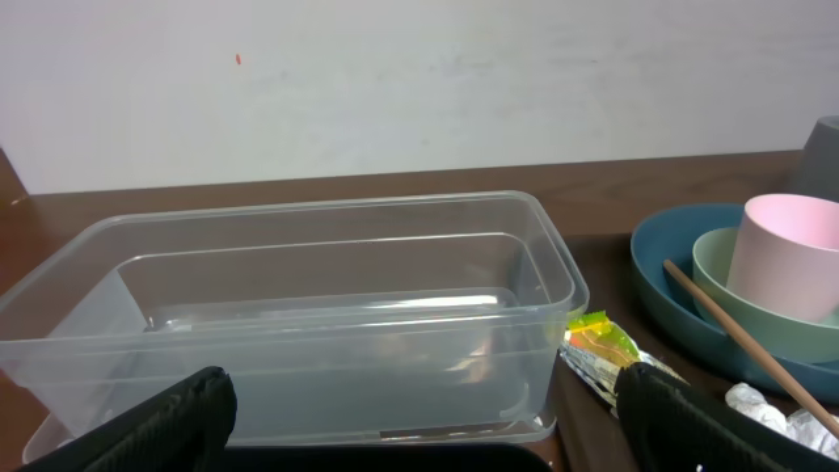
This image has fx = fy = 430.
Along the gripper's pointing direction, would the dark blue plate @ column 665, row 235 lie beyond a 4 inches advance? (yes/no) -> yes
I need to line up with the dark blue plate. How far sideways? I need it in inches. -> right by 8.7 inches
